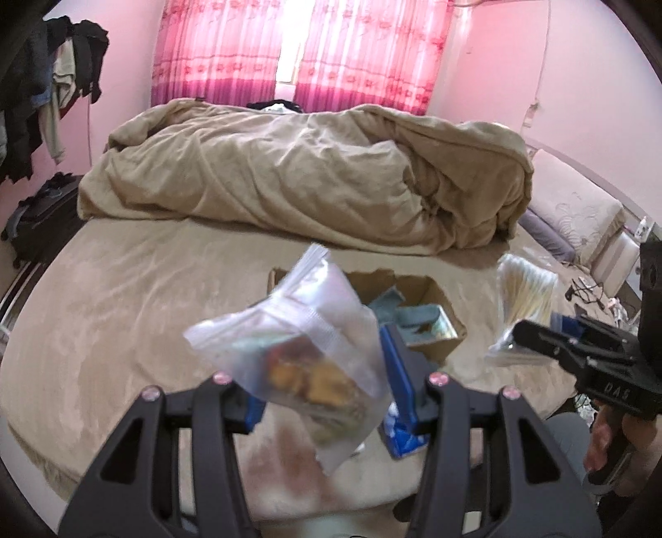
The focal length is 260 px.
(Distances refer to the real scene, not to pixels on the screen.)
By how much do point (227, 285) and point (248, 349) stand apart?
1.066 ft

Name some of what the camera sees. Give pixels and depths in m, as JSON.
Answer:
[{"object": "shiny packet", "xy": [442, 327], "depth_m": 0.325}, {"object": "rumpled beige duvet", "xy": [314, 174], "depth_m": 0.480}]

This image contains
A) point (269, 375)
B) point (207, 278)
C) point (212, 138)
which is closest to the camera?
point (269, 375)

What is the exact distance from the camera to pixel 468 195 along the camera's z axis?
509mm

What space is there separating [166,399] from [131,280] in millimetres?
373

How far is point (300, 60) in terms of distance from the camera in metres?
1.942

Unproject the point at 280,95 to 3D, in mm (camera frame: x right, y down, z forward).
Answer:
(-514, -1804, 2193)

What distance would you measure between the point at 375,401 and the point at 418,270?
1.493 ft

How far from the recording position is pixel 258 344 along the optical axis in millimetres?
83

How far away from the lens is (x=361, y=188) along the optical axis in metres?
0.483

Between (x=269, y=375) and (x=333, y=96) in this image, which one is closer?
(x=269, y=375)

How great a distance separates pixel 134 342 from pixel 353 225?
441mm

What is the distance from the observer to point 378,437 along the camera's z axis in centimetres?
24.4

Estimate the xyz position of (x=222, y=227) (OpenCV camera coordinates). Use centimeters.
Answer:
(-22.6, -8.5, 50.1)

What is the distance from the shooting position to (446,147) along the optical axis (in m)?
0.449

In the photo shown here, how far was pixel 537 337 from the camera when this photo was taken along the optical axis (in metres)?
0.126

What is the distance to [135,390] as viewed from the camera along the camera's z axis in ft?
0.679

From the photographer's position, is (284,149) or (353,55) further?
(353,55)
